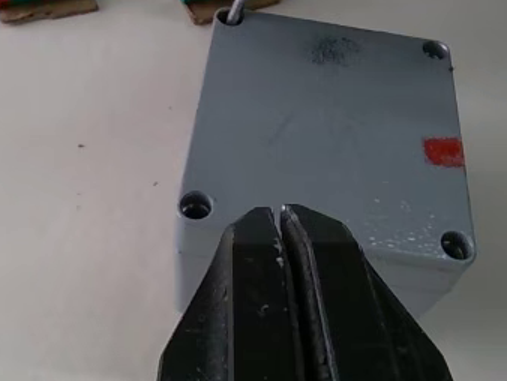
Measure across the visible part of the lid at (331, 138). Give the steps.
Physical span ≈ 7.0 cm
Edges: (194, 131), (461, 146)
Span in the image = sqrt((461 - 194)^2 + (146 - 131)^2) = 267 px
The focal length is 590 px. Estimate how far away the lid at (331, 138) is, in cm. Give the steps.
Distance = focal length * physical span / span in the image = 590 * 7.0 / 267 = 15.5 cm
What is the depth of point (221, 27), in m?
0.168
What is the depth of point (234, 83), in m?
0.159
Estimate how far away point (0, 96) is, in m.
0.225
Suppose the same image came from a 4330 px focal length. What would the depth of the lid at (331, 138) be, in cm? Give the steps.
Distance = focal length * physical span / span in the image = 4330 * 7.0 / 267 = 113.5 cm
